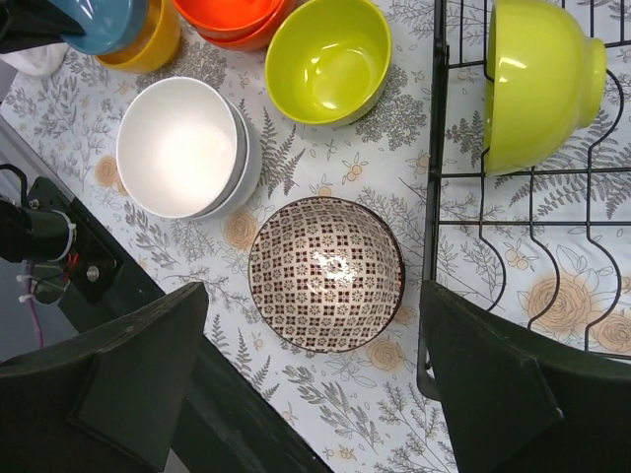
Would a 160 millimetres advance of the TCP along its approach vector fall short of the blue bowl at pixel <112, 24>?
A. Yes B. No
A
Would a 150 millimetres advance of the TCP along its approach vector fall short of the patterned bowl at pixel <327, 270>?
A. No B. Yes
A
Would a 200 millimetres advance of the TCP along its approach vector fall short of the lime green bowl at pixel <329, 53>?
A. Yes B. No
A
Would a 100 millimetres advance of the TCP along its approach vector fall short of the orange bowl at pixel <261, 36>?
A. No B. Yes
B
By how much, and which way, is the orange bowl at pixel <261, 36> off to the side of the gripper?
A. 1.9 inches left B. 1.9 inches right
A
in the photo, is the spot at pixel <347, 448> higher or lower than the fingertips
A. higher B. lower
B
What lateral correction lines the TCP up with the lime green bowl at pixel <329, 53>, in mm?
13 millimetres right
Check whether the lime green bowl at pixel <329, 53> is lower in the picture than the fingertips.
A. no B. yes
A
